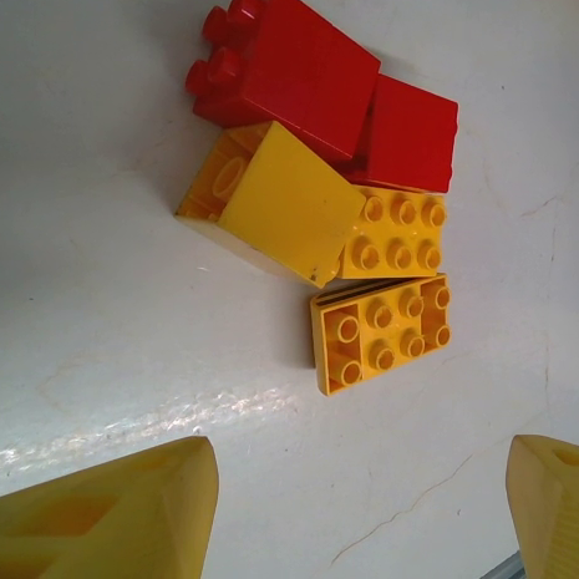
**Relative position in the image: is the red lego at (282, 65) right or left of the yellow brick at (395, 242)?**
left

**Hey, is the yellow lego at (262, 187) at most 5 cm away from the gripper's fingertips if you measure in a straight line? Reply YES or NO.**
NO

**Using the red lego at (282, 65) as the anchor, which vertical direction in the image is the yellow brick at (395, 242)? Answer up or down.**
down

